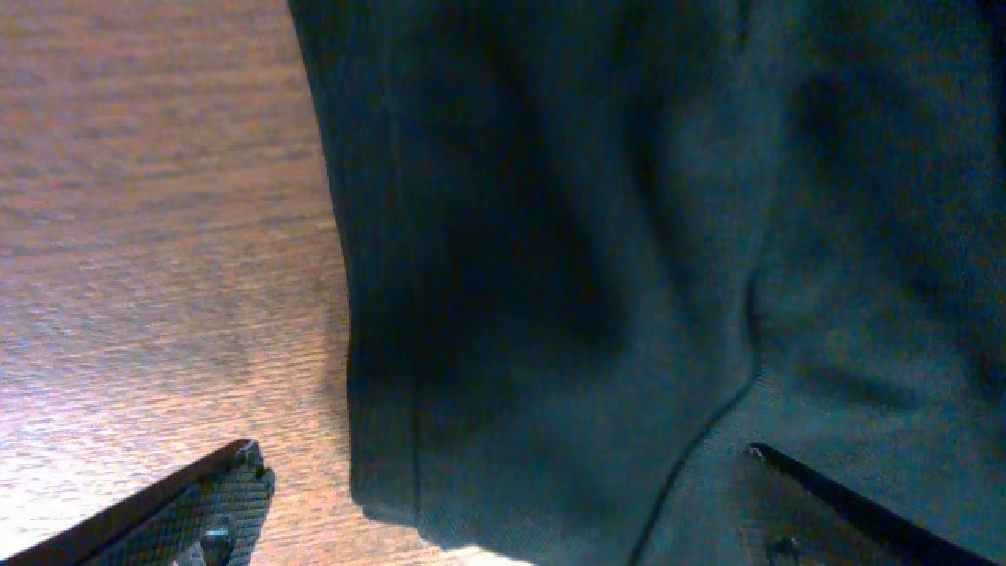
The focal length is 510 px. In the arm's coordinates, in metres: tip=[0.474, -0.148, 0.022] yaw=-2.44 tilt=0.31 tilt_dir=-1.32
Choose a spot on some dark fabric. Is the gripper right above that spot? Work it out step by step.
Dark fabric: at (668, 197)
Spot straight below the gripper: (482, 411)
Offset right in the image ≈ 0.043 m
Offset up in the image ≈ 0.050 m
Image right, in the arm's axes = (cos(yaw), sin(yaw)) = (cos(-2.44), sin(-2.44)) = (-0.764, -0.645)
Image up, in the arm's axes = (-sin(yaw), cos(yaw)) = (0.645, -0.764)
Move = offset right × image right + offset up × image up = 0.043 × (-0.764, -0.645) + 0.050 × (0.645, -0.764) = (-0.001, -0.066) m
Target = tip + move = (0.474, -0.148) + (-0.001, -0.066) = (0.473, -0.214) m
Distance to move = √((-0.001)² + (-0.066)²) = 0.066 m
Lined up (within 0.02 m)? 0.066 ≥ 0.02, so no
